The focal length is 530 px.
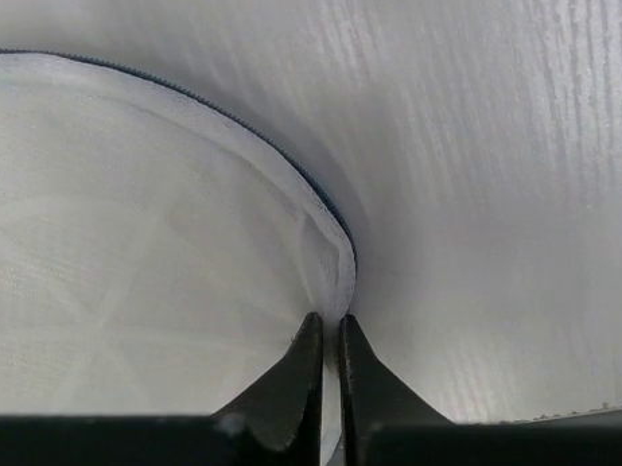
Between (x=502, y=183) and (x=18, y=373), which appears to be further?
(x=18, y=373)

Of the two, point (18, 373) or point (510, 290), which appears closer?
point (510, 290)

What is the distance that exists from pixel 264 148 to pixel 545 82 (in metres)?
0.07

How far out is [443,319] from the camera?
0.14m

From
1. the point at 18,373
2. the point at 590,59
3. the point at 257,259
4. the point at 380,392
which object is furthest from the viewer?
the point at 18,373

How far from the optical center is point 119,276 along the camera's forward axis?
0.14 metres

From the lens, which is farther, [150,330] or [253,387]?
[150,330]

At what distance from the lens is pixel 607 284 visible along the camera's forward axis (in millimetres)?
131

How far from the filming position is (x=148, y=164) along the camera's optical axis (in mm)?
131

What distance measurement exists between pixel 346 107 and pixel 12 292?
104mm

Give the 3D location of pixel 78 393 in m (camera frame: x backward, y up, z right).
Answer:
(-0.158, -0.048, -0.069)

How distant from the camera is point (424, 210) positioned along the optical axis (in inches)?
5.24

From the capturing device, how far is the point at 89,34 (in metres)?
0.13

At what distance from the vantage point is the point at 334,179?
5.30 inches

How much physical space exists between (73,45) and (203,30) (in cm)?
3.4

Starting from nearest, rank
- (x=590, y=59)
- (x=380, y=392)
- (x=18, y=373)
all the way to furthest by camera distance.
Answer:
(x=380, y=392), (x=590, y=59), (x=18, y=373)

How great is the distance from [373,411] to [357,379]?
0.02 meters

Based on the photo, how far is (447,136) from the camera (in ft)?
0.41

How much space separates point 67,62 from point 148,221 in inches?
1.61

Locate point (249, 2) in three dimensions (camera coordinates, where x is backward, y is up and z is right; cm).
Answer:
(-12.3, 5.2, -1.4)

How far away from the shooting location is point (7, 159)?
13.6cm

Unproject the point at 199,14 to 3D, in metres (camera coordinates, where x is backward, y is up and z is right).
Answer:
(-0.126, 0.050, -0.025)

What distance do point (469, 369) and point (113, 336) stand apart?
4.01 inches
